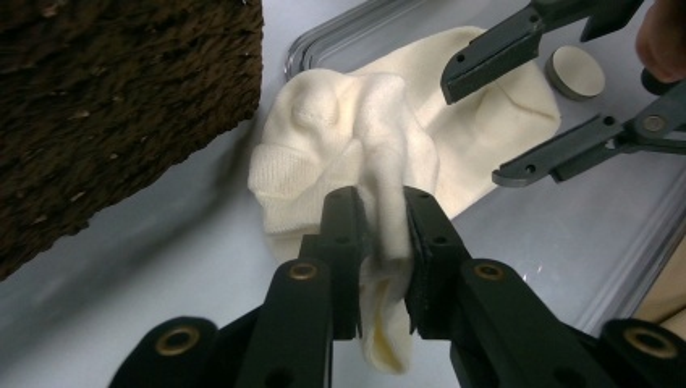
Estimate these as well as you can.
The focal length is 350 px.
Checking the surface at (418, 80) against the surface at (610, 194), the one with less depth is the surface at (418, 80).
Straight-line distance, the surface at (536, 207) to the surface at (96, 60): 18.5 cm.
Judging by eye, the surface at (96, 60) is 7.8 cm from the camera.
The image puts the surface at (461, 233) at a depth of 16.2 cm.
